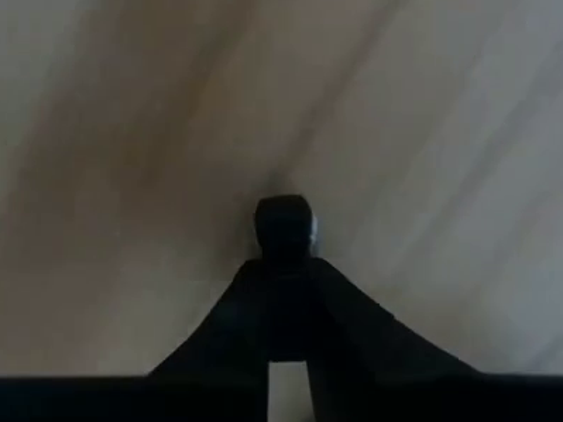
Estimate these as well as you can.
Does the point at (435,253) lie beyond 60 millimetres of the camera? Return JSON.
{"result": true}

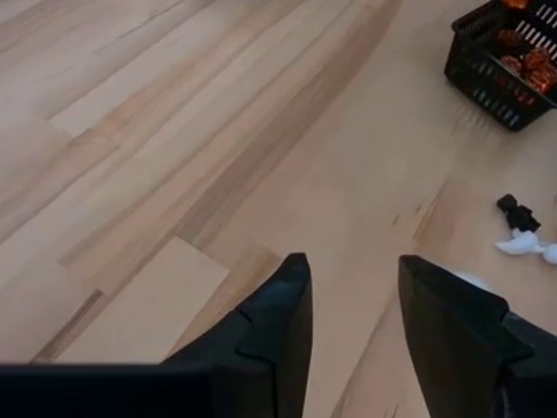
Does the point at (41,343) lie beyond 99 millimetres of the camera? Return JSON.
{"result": true}

